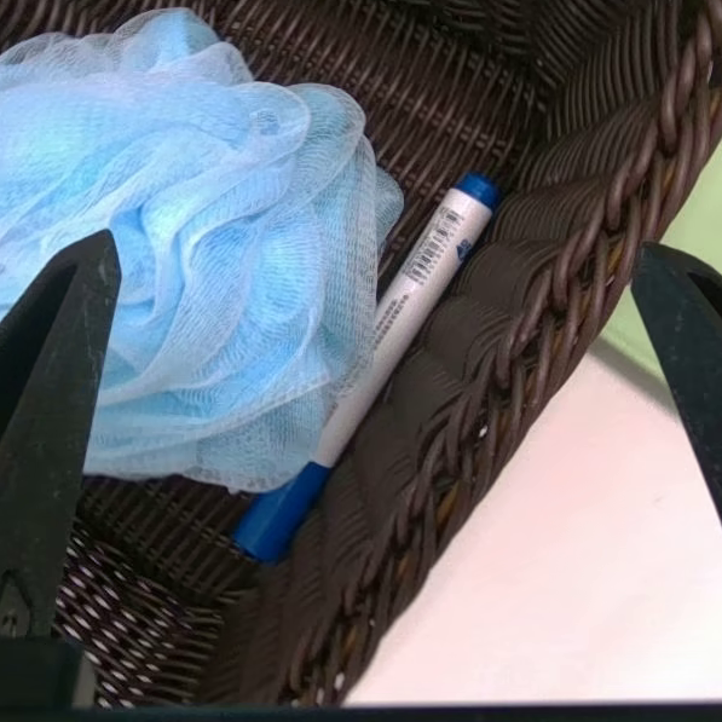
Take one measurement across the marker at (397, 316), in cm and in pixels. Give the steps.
True span ≈ 14.8 cm
Opposite edges: (251, 556), (483, 177)
Span in pixels = √((483 - 251)² + (556 - 177)²) = 444 px
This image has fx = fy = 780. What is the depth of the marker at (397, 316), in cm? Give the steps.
Depth = focal length · true span / span in pixels = 780 · 14.8 / 444 = 26.0 cm
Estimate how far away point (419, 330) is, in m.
0.260
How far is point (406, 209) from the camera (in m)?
0.273
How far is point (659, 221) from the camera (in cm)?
17.1
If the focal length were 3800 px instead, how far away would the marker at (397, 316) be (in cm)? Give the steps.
Depth = focal length · true span / span in pixels = 3800 · 14.8 / 444 = 126.7 cm
